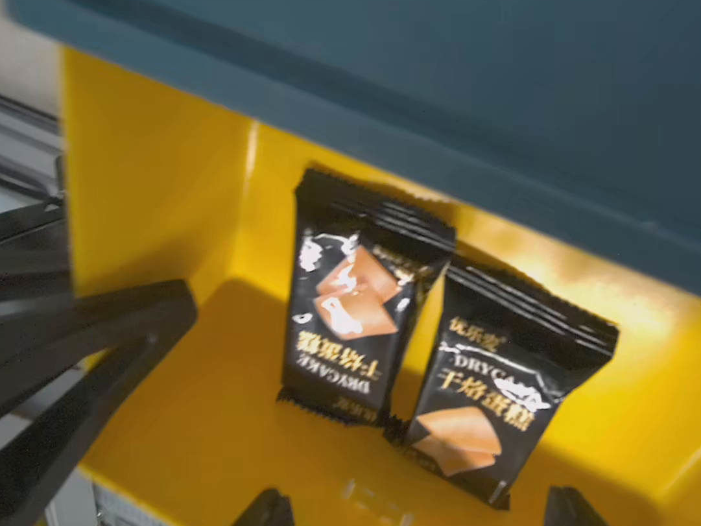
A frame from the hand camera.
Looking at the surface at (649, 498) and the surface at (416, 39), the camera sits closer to the surface at (416, 39).
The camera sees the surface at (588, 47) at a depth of 48 mm.
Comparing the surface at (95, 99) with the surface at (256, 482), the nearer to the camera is the surface at (95, 99).
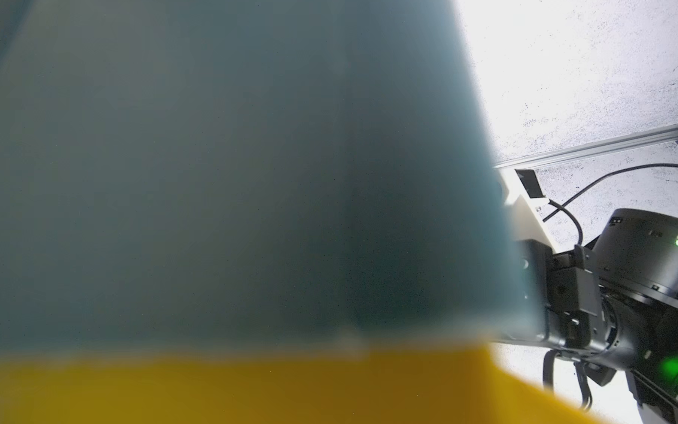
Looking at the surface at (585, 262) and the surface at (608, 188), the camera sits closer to the surface at (585, 262).
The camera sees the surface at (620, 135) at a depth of 655 mm.
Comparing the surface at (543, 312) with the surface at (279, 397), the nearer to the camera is the surface at (279, 397).
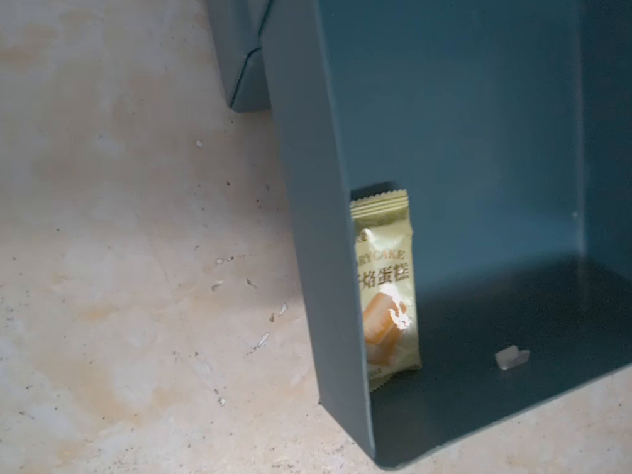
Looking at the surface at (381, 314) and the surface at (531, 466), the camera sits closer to the surface at (381, 314).
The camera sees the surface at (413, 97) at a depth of 203 mm.
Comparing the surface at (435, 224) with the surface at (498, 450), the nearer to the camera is the surface at (435, 224).
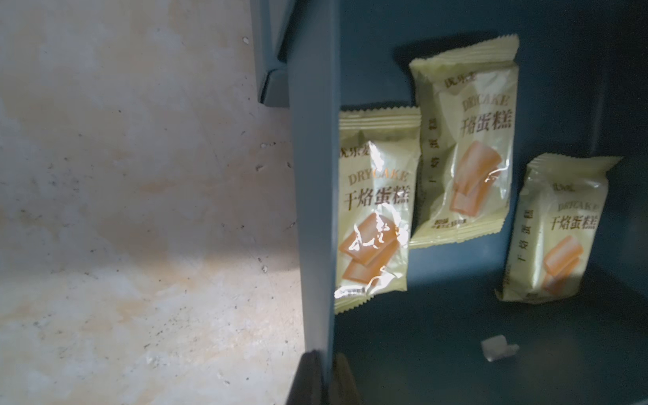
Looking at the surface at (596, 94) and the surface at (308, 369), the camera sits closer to the surface at (308, 369).
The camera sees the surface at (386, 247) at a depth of 120 mm.
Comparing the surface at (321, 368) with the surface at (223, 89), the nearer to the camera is the surface at (321, 368).
